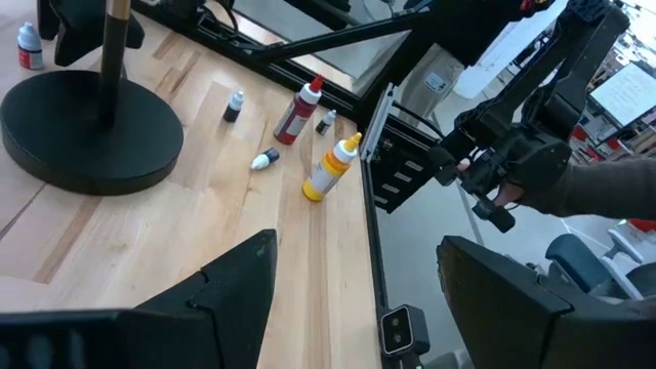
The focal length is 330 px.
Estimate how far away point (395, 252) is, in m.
1.844
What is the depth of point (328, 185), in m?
0.446
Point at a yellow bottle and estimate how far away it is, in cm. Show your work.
Pixel: (333, 165)
Edges: (324, 157), (343, 174)
Span in pixels = √((343 - 324)² + (174 - 157)²) = 25 px
True span ≈ 3.3 cm
Distance = focal length · true span / span in pixels = 330 · 3.3 / 25 = 43.6 cm
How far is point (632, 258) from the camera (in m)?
2.082
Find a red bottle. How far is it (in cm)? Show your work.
Pixel: (301, 107)
Edges: (281, 142), (320, 76)
Span in pixels = √((320 - 281)² + (142 - 76)²) = 77 px
True span ≈ 11.5 cm
Distance = focal length · true span / span in pixels = 330 · 11.5 / 77 = 49.3 cm
